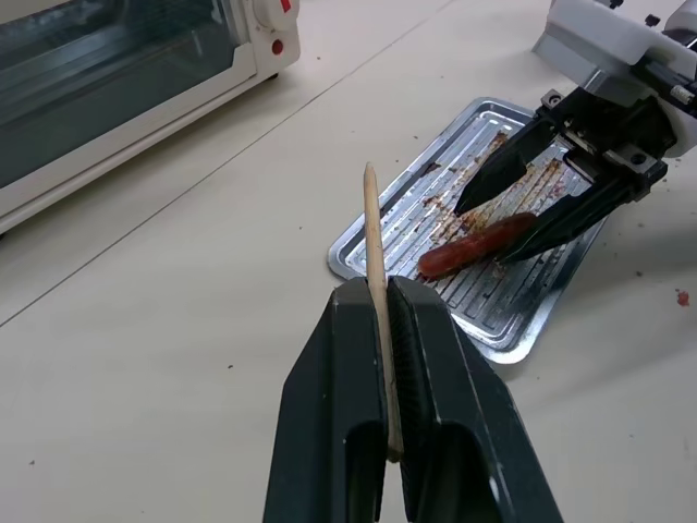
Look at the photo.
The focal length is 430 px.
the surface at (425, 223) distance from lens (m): 0.31
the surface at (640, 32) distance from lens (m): 0.16
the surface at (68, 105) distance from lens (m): 0.31
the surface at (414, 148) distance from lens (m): 0.37
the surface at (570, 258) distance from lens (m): 0.28
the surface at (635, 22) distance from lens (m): 0.16
